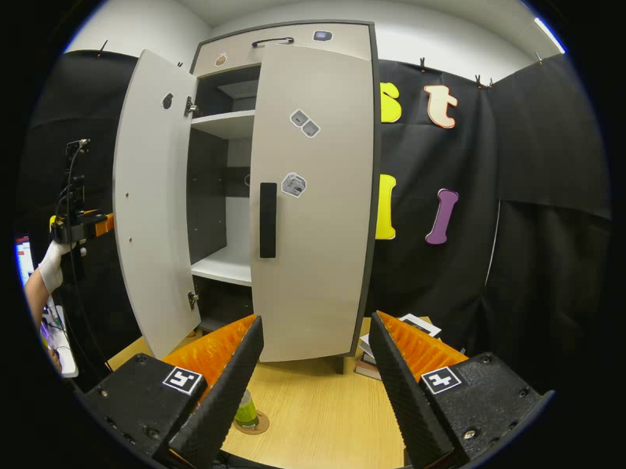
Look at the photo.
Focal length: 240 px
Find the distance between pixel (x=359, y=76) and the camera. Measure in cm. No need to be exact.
39
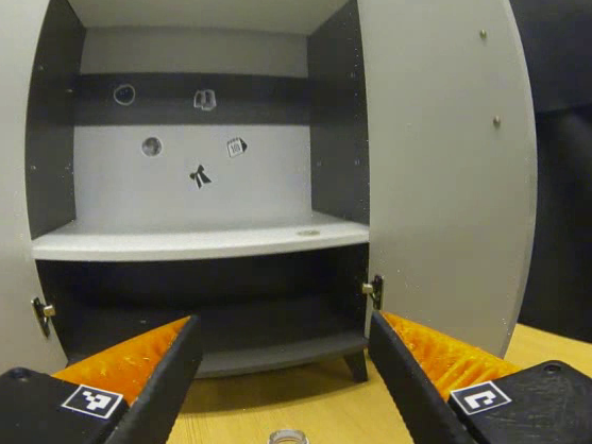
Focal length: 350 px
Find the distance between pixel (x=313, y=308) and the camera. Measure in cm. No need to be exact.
64
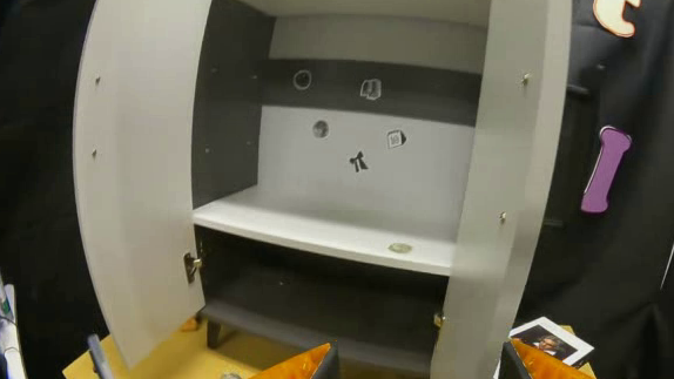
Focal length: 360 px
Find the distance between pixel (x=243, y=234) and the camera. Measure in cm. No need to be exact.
56
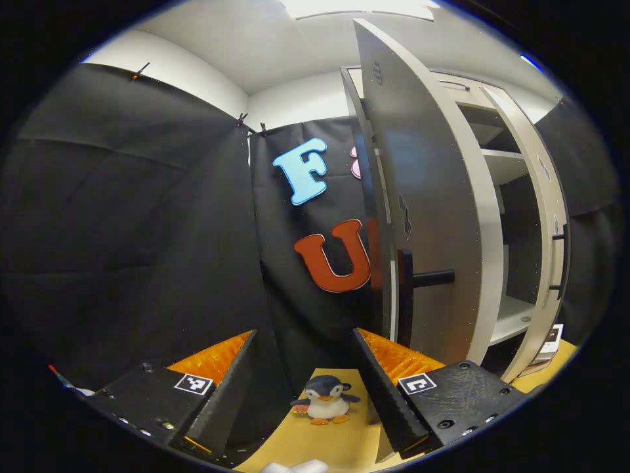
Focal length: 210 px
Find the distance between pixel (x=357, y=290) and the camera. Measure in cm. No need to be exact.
91
